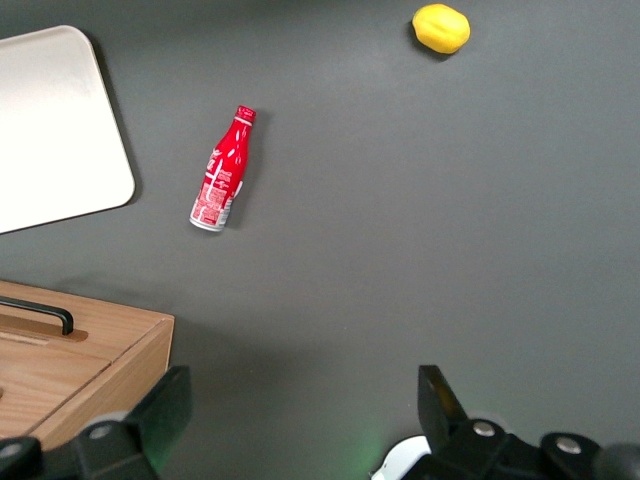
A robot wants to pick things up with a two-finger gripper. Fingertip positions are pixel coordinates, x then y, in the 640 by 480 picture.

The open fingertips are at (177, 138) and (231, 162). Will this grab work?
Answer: No

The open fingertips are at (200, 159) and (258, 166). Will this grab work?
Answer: Yes

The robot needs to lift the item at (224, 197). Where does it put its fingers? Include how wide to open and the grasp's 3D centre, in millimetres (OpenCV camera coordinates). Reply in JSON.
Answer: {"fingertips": [[205, 160], [250, 177]], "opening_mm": 72, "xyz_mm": [-148, -110, 591]}

